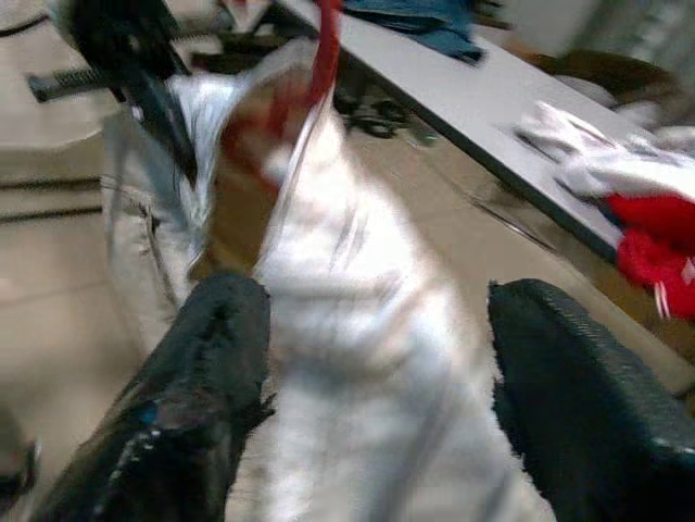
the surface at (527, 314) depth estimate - 0.09 meters
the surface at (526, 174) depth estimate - 0.54 meters
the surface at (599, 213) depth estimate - 0.51 meters
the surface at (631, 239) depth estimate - 0.47 meters
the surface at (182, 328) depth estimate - 0.07 meters
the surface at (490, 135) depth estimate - 0.61 meters
